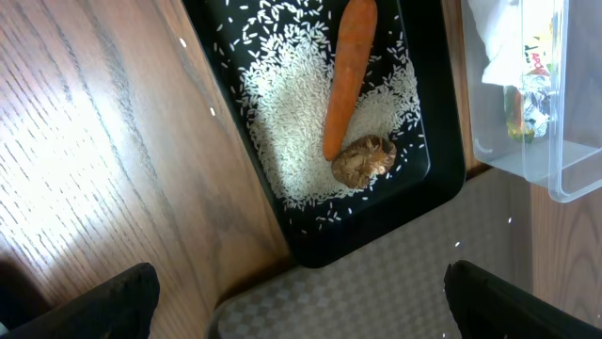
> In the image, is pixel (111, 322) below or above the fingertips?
below
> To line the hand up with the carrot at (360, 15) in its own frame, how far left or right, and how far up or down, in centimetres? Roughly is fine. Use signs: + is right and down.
[4, -8]
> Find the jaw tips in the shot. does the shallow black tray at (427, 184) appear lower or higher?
higher
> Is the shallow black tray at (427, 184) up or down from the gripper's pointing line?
down
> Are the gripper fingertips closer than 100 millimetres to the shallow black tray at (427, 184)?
no
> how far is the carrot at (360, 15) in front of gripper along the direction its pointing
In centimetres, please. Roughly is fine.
19
